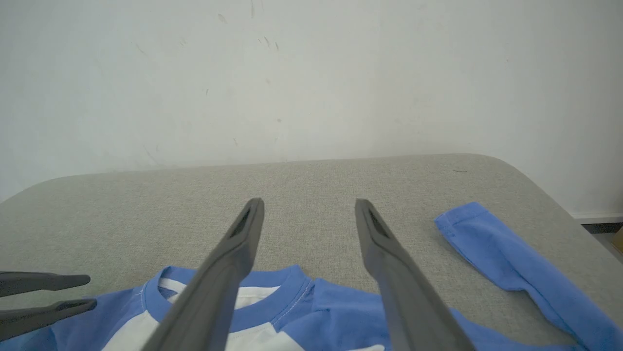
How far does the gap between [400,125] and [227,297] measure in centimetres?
54.5

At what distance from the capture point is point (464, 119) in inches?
20.43

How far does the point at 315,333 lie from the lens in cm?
18.1

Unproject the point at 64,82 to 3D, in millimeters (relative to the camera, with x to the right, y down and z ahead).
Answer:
(-605, -227, 564)

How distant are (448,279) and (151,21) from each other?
654mm

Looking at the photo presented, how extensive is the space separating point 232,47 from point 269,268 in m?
0.44

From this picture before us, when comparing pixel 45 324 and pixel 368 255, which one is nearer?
pixel 368 255

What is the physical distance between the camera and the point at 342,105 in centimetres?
52.7

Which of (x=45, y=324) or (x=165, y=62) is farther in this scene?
(x=165, y=62)

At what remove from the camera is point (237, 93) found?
1.761 feet

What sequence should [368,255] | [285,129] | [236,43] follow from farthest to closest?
[285,129] > [236,43] > [368,255]

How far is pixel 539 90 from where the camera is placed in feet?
1.54

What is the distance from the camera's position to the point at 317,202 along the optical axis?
1.123 feet

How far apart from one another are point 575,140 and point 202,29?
2.786 ft

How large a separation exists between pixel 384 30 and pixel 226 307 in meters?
0.51

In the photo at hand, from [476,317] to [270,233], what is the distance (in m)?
0.22

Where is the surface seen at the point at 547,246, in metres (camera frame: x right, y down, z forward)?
(0.266, 0.080, 0.256)

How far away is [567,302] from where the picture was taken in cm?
17.4

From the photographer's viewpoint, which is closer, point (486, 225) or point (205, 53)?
point (486, 225)

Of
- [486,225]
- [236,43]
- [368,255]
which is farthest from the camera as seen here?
[236,43]

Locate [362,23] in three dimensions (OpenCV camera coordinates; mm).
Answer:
(97, -278, 435)

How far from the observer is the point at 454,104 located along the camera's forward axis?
0.50 meters

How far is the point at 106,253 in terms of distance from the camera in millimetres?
294
